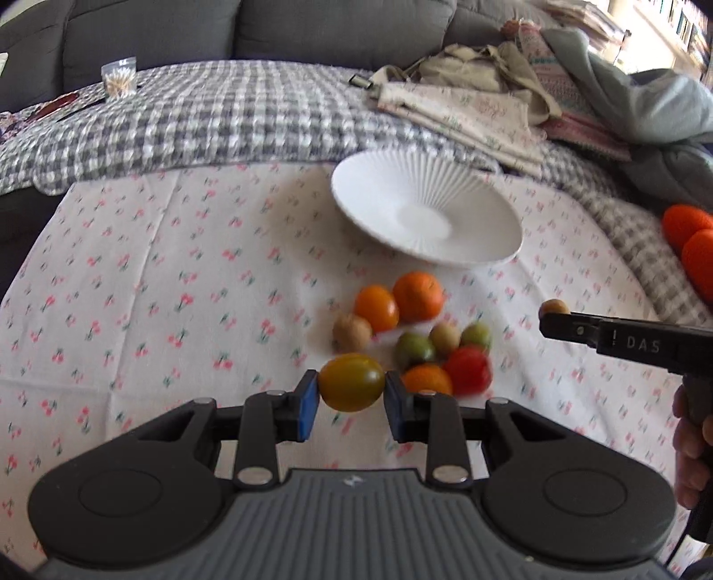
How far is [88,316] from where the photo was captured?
22.3 centimetres

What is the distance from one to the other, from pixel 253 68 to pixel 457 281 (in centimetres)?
67.0

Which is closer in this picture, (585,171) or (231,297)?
(231,297)

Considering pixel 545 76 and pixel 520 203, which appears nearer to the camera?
pixel 520 203

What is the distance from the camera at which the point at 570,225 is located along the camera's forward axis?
41.4cm

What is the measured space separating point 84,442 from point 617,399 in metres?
0.463

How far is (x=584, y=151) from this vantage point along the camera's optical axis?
1.857ft

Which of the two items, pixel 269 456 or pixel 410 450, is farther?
pixel 410 450

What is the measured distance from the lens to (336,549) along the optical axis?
0.138 ft

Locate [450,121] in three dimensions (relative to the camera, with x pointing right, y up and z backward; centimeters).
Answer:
(15.5, 28.2, -45.5)

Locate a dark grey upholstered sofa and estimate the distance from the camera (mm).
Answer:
[311, 26], 634 mm

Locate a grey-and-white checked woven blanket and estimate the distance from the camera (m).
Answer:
[213, 115], 0.378 m

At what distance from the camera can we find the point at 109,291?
245 millimetres

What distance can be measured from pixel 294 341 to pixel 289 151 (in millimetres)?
277

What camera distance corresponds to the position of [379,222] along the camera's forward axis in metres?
0.333

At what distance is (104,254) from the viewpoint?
0.883 feet

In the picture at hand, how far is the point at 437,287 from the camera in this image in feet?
0.859

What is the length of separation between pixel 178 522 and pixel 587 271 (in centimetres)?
47.4

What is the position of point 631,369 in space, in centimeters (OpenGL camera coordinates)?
(31.3, -7.8, -26.9)
